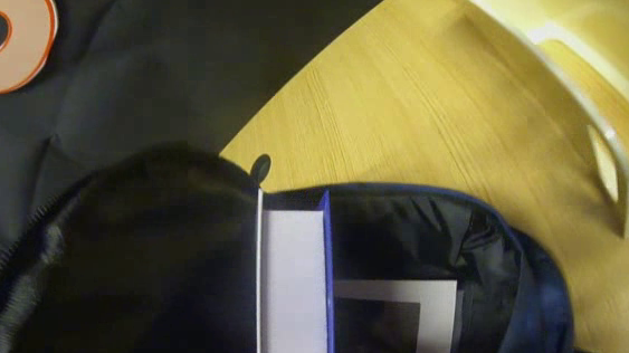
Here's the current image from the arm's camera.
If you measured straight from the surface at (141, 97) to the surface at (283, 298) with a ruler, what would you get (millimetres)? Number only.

488

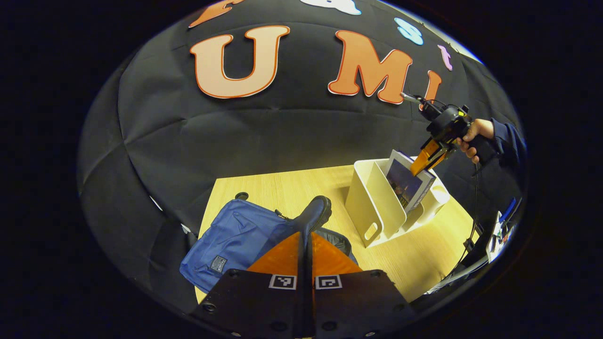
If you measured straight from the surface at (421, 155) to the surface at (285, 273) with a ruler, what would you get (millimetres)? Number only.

378

